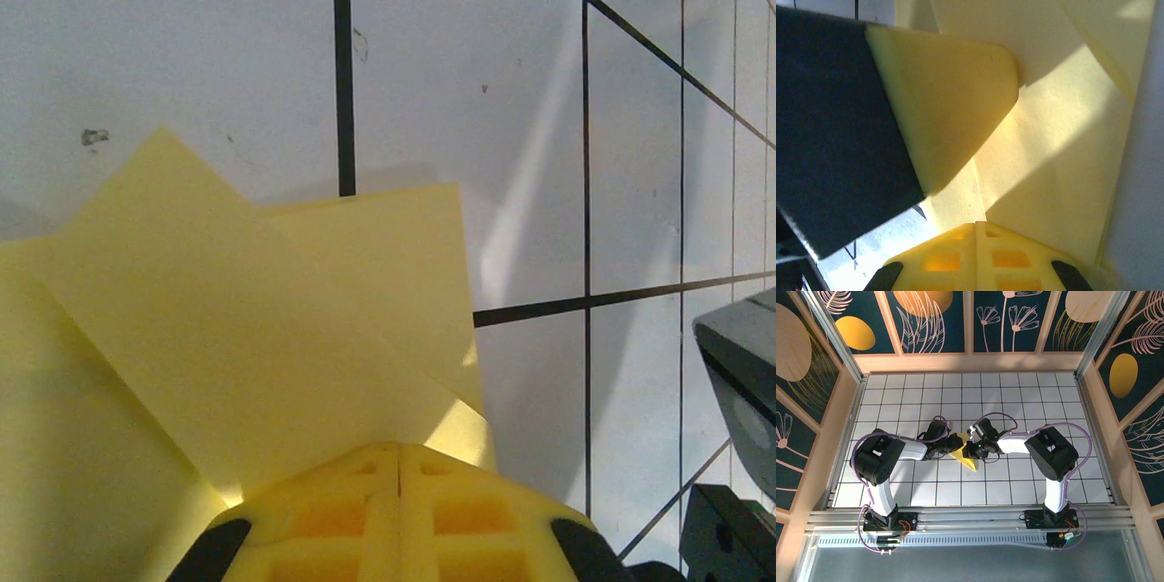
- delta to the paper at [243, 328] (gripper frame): left: 0.024 meters, up: 0.034 meters and back: 0.004 meters
